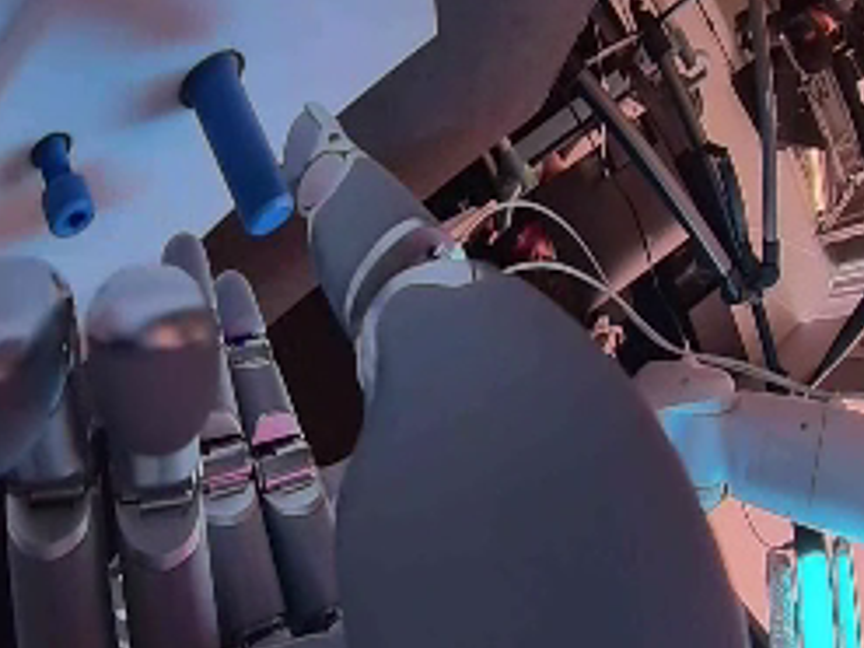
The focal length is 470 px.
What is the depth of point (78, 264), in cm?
16.9
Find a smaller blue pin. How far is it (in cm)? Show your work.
Location: (211, 89)
Edges: (205, 61), (267, 232)
Span in the image = sqrt((267 - 205)**2 + (232 - 61)**2) = 182 px
Actual span ~ 4.6 cm
Depth = focal length * actual span / span in the image = 470 * 4.6 / 182 = 11.9 cm
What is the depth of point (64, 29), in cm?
8.2
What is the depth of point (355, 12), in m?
0.160
